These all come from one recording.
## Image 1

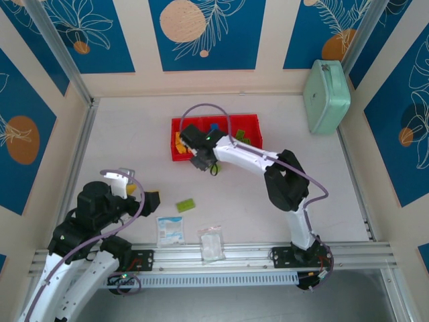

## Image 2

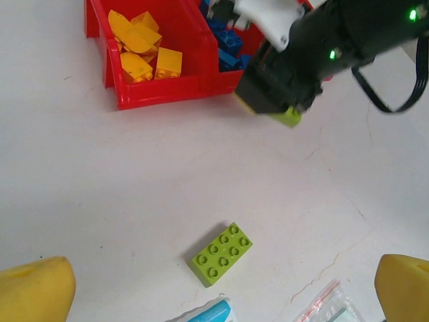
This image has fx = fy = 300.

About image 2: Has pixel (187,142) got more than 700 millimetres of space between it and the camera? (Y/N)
N
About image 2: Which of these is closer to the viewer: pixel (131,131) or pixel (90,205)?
Pixel (90,205)
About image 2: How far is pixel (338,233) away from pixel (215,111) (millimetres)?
About 230 millimetres
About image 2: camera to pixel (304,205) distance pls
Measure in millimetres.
About 394 millimetres
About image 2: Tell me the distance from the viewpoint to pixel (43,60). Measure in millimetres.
About 371 millimetres
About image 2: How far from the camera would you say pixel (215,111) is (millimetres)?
About 422 millimetres
